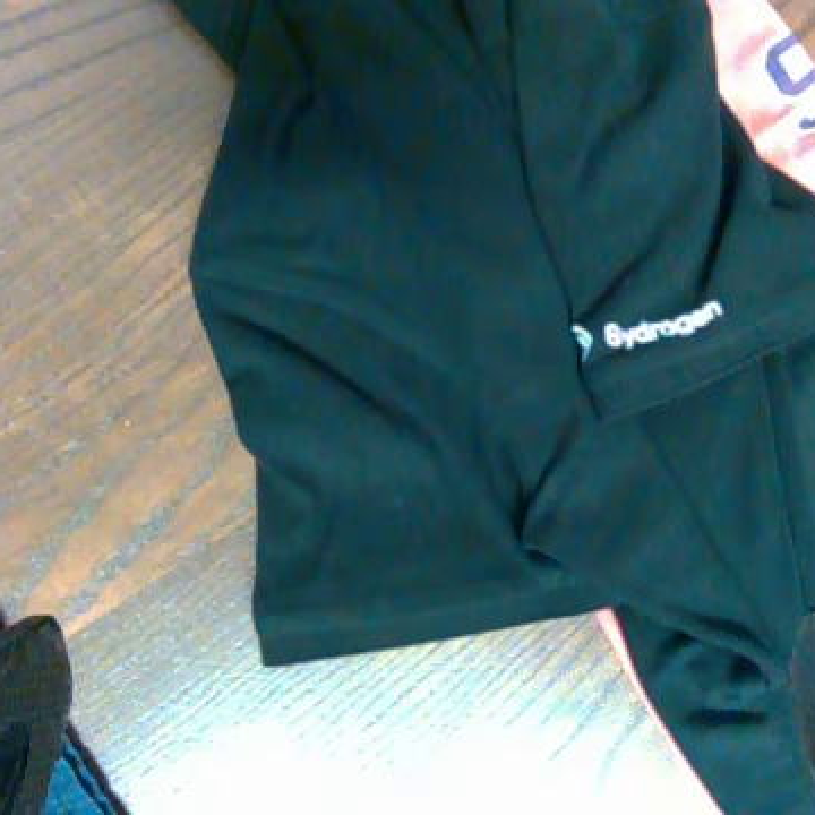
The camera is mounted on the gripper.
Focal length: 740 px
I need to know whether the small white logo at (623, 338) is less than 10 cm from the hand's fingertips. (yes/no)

no

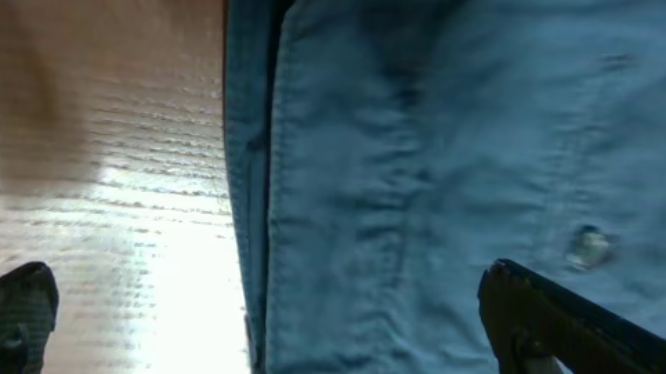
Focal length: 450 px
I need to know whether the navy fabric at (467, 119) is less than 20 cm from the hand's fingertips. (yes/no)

yes

